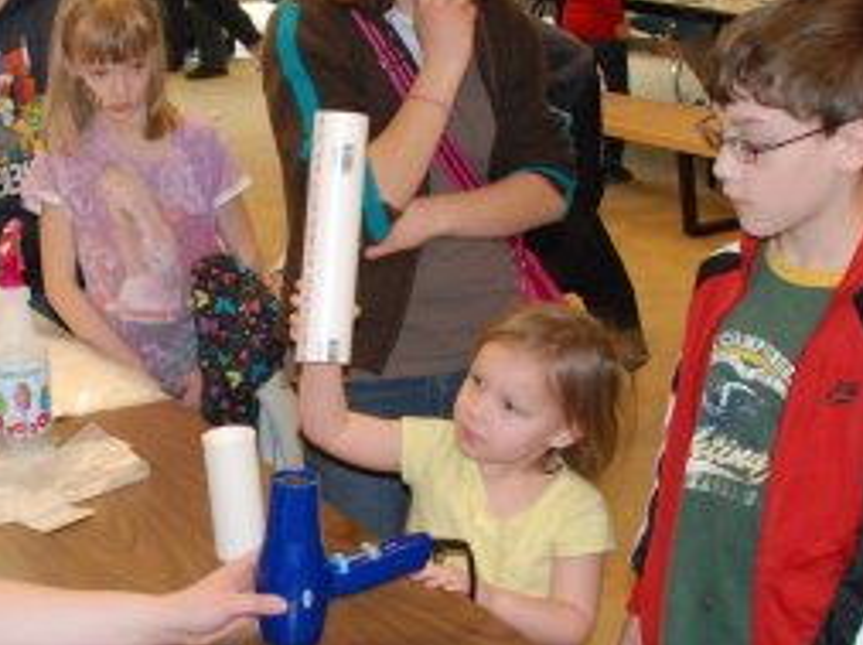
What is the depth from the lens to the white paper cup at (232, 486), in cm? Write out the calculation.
Edges: (227, 425), (243, 560)
Actual size across the view: about 13.4 cm
Size in the image = sqrt((243 - 227)^2 + (560 - 425)^2) = 136 px
Focal length: about 1680 px
Depth = focal length * actual size / size in the image = 1680 * 13.4 / 136 = 165.5 cm
